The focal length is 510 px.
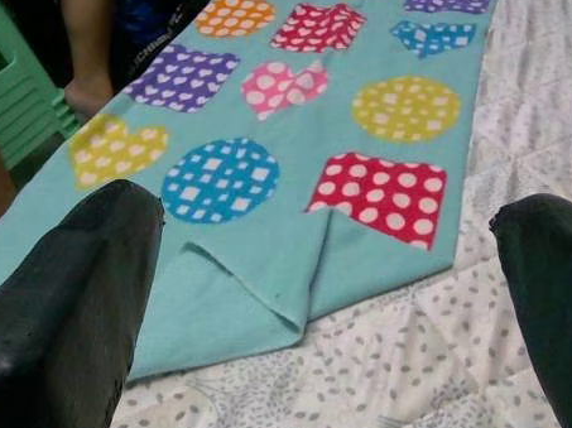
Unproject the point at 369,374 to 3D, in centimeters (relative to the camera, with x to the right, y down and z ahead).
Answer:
(6.7, 12.9, 42.2)

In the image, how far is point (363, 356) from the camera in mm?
432

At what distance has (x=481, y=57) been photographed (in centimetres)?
69.6

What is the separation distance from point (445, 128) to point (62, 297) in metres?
0.592

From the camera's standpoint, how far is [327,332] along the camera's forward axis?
0.452m

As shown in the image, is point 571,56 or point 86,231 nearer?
point 86,231

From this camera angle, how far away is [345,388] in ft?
1.371

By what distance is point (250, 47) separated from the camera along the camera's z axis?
768 mm

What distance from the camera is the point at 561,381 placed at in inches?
3.24

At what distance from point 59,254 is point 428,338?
0.409 meters

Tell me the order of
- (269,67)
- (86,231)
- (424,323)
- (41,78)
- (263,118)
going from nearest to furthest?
1. (86,231)
2. (424,323)
3. (263,118)
4. (269,67)
5. (41,78)

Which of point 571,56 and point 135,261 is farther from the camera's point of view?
point 571,56

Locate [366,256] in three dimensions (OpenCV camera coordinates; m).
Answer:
(0.075, 0.040, 0.487)

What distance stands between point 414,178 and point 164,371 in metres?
0.315

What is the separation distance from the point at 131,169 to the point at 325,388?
1.131ft

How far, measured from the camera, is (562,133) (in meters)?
0.582

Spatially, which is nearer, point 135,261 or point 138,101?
point 135,261

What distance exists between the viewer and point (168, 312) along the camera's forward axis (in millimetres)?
469

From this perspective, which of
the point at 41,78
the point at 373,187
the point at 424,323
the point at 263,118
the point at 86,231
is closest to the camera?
the point at 86,231

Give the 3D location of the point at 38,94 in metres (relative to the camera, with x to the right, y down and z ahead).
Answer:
(-0.545, -0.263, 1.124)

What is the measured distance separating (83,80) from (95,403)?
124.1cm

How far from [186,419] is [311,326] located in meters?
0.127

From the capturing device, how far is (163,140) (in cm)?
64.2
